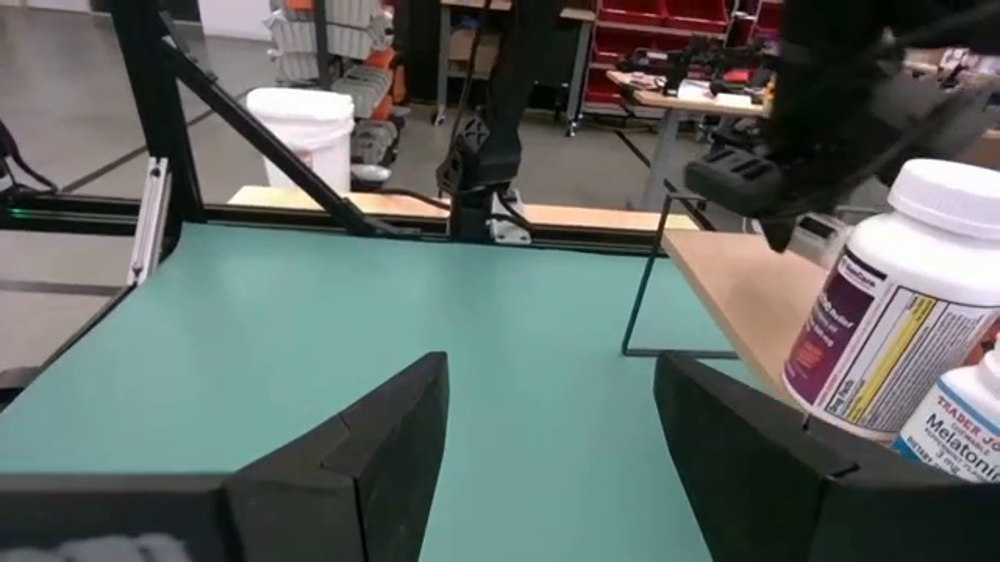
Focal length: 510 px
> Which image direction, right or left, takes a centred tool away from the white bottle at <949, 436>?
left
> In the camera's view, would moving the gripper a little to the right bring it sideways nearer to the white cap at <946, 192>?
yes
